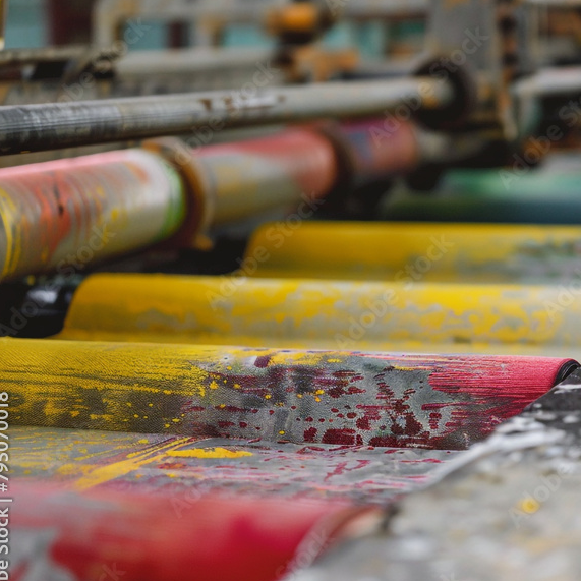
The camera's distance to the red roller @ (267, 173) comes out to 2.27m.
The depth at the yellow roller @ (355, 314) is 1.80m.
